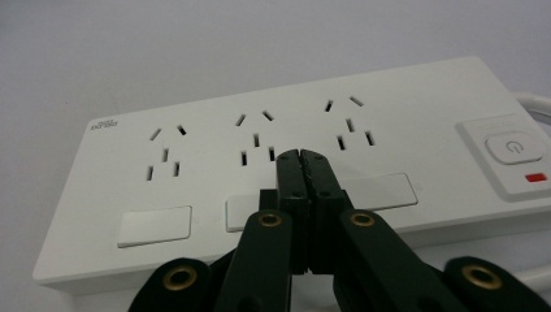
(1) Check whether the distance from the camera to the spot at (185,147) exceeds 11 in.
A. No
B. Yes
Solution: A
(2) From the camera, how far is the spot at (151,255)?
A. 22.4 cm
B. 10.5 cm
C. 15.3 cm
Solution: B
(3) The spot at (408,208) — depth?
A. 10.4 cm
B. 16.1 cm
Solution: A
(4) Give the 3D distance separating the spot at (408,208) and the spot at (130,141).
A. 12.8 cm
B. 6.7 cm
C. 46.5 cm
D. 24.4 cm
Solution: A
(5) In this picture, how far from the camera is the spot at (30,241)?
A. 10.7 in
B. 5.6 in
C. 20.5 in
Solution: B
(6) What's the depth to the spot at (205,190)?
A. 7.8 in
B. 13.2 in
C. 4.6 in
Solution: C
